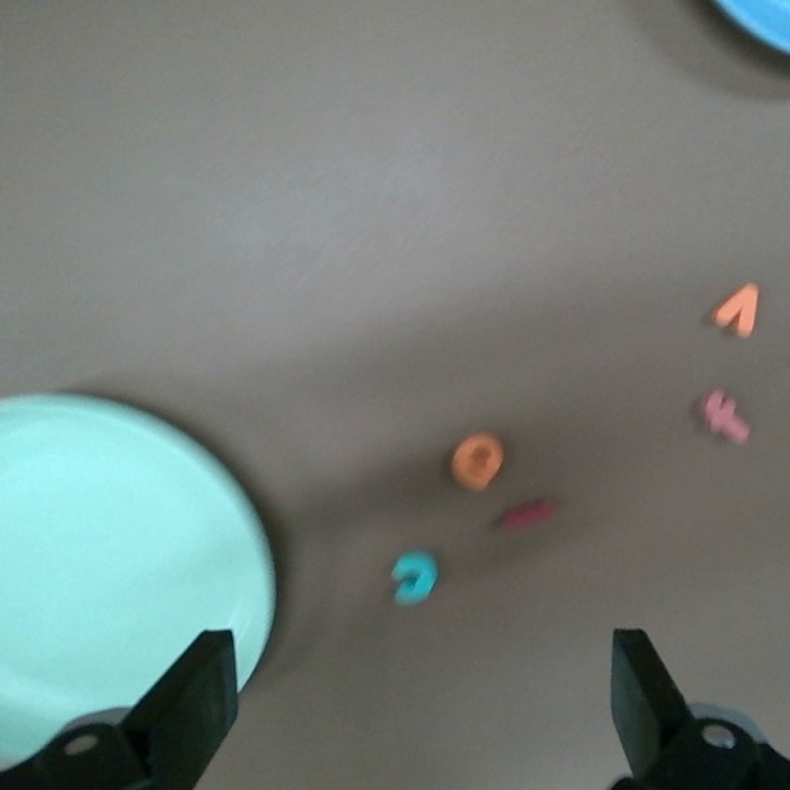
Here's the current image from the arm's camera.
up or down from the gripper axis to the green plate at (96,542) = down
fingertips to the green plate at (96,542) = 244 mm
